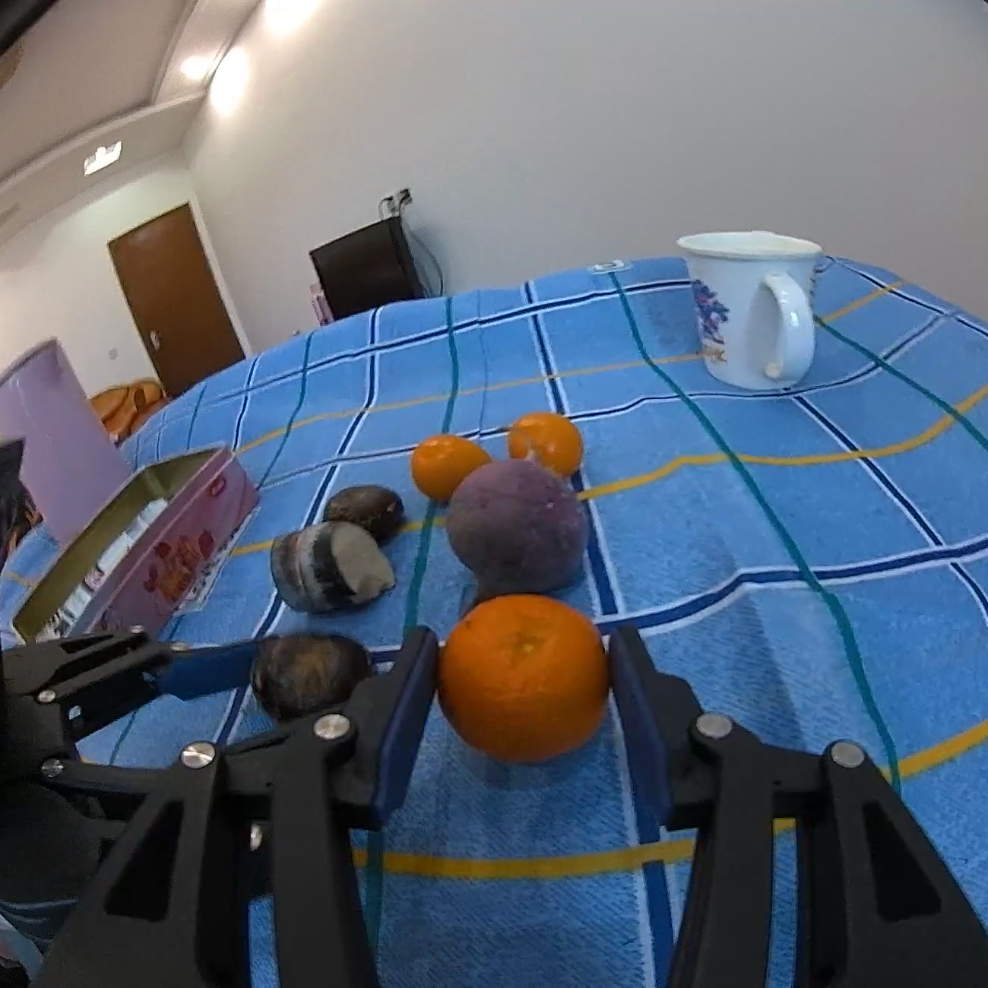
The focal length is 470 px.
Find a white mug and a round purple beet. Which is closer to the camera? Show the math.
White mug: at (751, 279), depth ≈ 22.0 cm
Round purple beet: at (514, 523), depth ≈ 15.4 cm
Depths: 15.4 < 22.0
Answer: round purple beet
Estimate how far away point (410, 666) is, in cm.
9.8
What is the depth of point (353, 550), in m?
0.184
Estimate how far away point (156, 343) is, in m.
3.058
